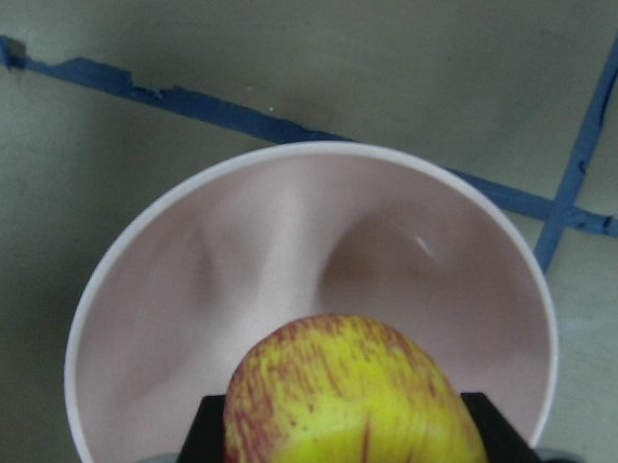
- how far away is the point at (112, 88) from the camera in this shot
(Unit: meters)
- 0.181 meters or so.
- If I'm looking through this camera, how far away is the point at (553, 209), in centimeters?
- The point at (553, 209) sits about 20.7 centimeters away.
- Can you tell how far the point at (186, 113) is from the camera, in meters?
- Roughly 0.185 meters.
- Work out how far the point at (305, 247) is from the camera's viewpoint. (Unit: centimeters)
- The point at (305, 247) sits about 19.8 centimeters away.
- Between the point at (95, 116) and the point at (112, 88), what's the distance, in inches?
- approx 0.5 inches
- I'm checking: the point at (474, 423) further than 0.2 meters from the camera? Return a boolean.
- false
